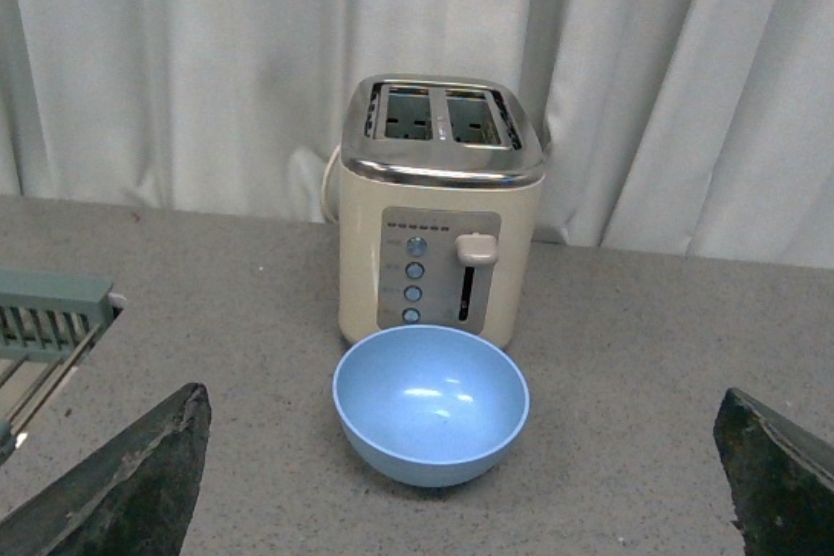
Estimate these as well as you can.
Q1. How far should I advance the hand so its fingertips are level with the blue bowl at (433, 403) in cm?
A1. 29.1 centimetres.

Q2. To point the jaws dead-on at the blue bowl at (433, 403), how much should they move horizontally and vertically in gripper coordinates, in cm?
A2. Right: 1.6 centimetres, then down: 24.5 centimetres.

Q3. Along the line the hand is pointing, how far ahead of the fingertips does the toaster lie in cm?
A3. 32.1 centimetres.

